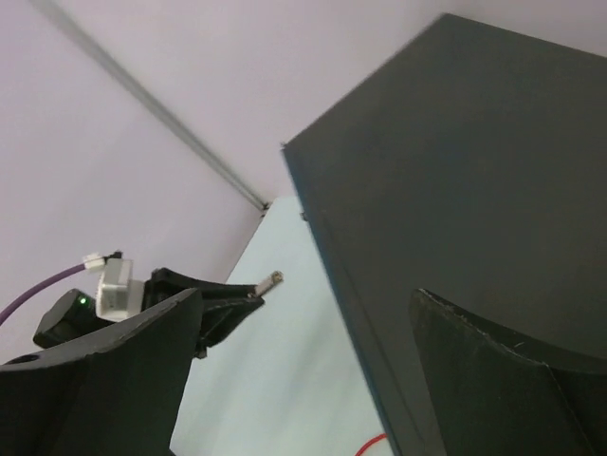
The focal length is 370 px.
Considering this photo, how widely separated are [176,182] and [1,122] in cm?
40.0

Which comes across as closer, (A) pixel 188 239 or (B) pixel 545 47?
(B) pixel 545 47

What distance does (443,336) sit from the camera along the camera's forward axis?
0.111 m

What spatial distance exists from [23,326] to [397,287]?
877 mm

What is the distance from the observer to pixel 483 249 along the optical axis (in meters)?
0.256

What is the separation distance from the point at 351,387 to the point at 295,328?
0.194 metres

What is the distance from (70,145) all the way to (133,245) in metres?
0.278

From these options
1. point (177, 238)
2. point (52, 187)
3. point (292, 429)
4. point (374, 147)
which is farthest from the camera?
point (177, 238)

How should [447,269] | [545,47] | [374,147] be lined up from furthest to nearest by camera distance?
[374,147] → [545,47] → [447,269]

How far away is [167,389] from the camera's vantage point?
114 mm

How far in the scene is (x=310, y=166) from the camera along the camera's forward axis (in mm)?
479

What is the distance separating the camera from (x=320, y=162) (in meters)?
0.470

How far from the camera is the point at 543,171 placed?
0.851 ft

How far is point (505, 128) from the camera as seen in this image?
30.6 cm

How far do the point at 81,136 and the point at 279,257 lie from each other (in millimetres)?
560

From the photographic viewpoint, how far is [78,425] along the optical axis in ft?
0.246

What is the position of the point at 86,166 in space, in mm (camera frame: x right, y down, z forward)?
(-536, -155, 890)

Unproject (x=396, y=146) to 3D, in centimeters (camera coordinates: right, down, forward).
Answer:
(9.3, -8.8, 38.7)

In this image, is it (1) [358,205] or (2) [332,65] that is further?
(2) [332,65]

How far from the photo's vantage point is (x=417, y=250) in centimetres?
29.1

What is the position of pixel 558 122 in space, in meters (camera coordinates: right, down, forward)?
(0.188, -0.082, 0.276)

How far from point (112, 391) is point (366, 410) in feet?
1.812

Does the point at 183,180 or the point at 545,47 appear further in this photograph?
the point at 183,180
